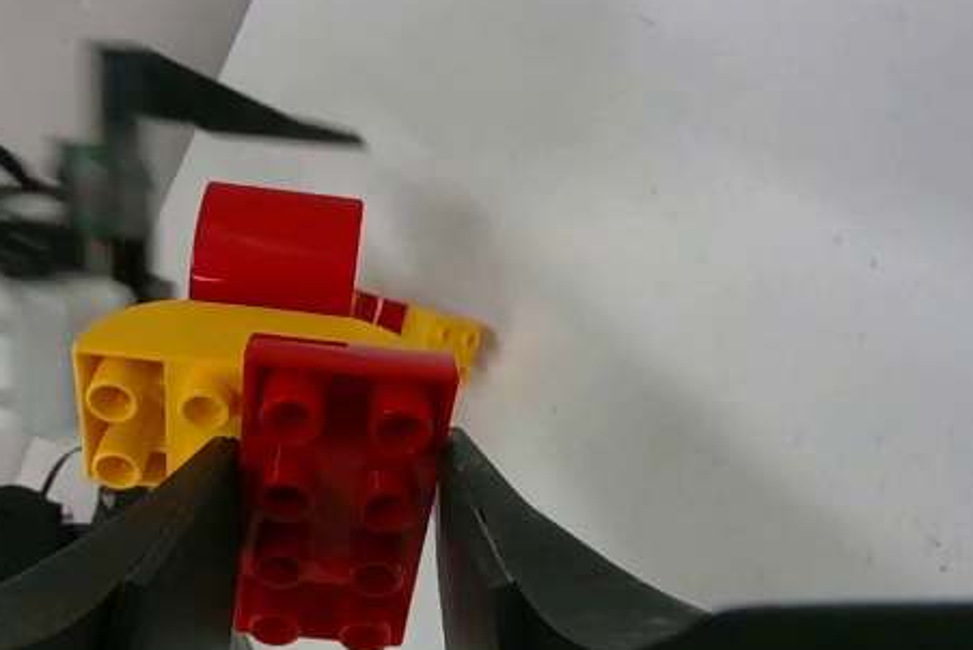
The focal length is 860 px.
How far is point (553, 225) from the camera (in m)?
0.401
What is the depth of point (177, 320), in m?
0.163
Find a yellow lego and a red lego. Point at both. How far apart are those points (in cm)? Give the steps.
Yellow lego: at (426, 331), depth ≈ 39.5 cm
Red lego: at (346, 420), depth ≈ 13.1 cm
Gap in the image plane ≈ 3.3 cm
Depth gap = 39.5 − 13.1 = 26.4 cm
Total distance = √(gap in the image plane² + depth gap²) = √(3.3² + 26.4²) = 26.6 cm
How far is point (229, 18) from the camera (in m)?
0.789
